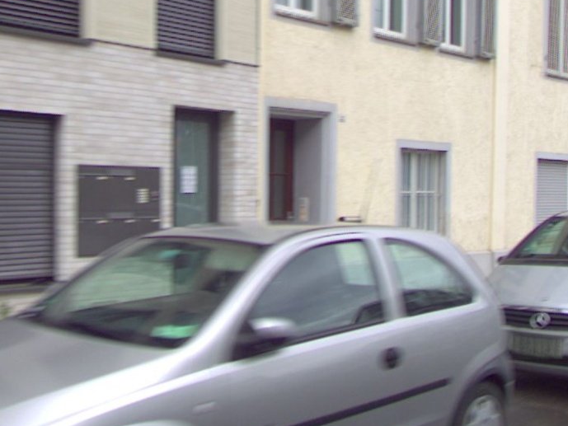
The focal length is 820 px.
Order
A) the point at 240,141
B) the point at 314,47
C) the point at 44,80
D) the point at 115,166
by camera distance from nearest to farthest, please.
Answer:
1. the point at 44,80
2. the point at 115,166
3. the point at 240,141
4. the point at 314,47

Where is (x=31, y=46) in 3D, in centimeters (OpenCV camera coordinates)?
(-245, -155, 766)

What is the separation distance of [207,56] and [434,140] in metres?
5.29

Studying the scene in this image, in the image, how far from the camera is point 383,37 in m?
12.4

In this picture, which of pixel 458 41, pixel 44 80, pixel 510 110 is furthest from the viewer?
pixel 510 110

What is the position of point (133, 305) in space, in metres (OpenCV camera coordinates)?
(-0.89, 0.53, 4.75)

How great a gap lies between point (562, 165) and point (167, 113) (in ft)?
35.2

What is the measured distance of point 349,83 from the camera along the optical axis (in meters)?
11.9

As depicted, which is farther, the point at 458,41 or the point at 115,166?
the point at 458,41

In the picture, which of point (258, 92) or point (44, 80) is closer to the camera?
point (44, 80)

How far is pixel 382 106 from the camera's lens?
12.5 metres

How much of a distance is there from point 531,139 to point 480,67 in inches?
86.1

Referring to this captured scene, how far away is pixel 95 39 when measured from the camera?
323 inches

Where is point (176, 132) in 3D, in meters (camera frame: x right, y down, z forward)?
(-1.27, -0.92, 9.53)

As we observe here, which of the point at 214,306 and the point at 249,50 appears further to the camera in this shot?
the point at 249,50

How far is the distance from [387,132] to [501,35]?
371 centimetres

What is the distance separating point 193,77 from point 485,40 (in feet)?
22.6

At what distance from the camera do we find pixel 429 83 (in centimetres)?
1343

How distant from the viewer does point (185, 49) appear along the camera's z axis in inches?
358

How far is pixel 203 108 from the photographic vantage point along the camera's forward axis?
975cm

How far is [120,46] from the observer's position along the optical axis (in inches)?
333

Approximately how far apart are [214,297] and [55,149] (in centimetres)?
377

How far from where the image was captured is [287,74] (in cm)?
1085
